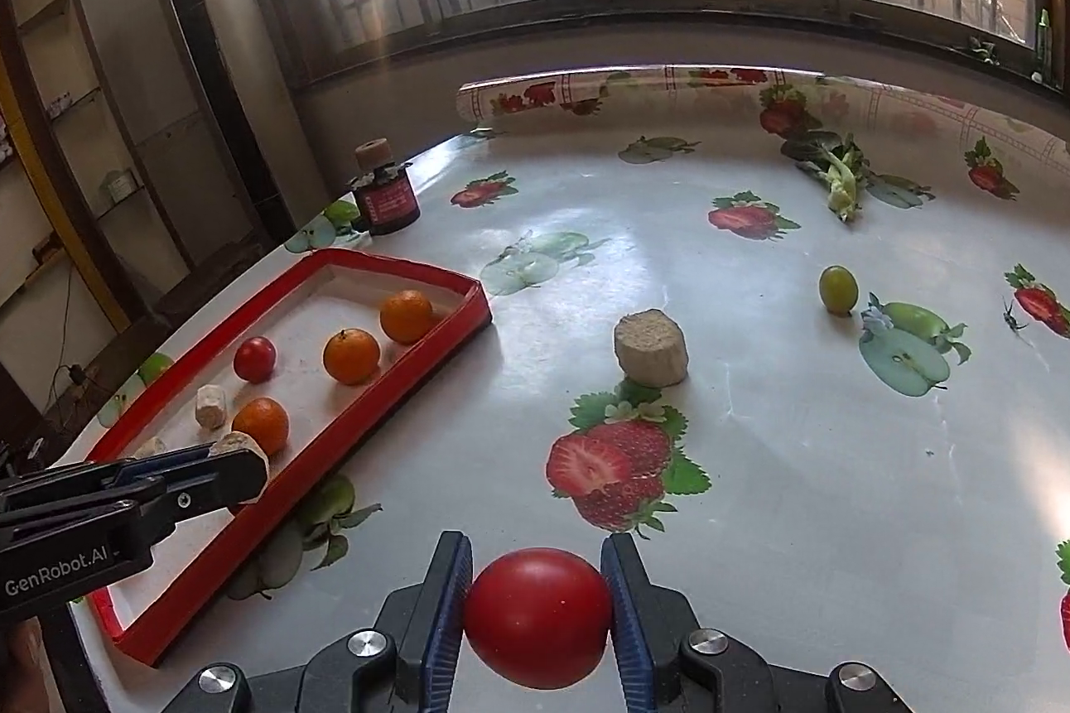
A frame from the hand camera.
Name the side of the small green fruit @ x=839, y=287 where the red tomato @ x=540, y=609 is, left or right.
(A) left (B) right
(A) left
Tracing a straight line with your finger from the small green fruit @ x=839, y=287 toward the beige chunk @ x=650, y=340, do you move right or left?
(A) left (B) right
(A) left
To make 'the red tomato @ x=540, y=609 is ___ the camera than the small green fruit @ x=839, y=287' false, which would you put in the blank, farther from or closer to?
(A) farther from (B) closer to
(A) farther from
Suppose a leash fixed at the camera lets a toy go as far as the beige chunk at most. Could the toy get to the red tomato @ x=540, y=609?
(A) no (B) yes
(B) yes
In a top-to-bottom list of what's in the photo, would the red tomato @ x=540, y=609 be placed ahead of the beige chunk?
(A) no (B) yes
(A) no
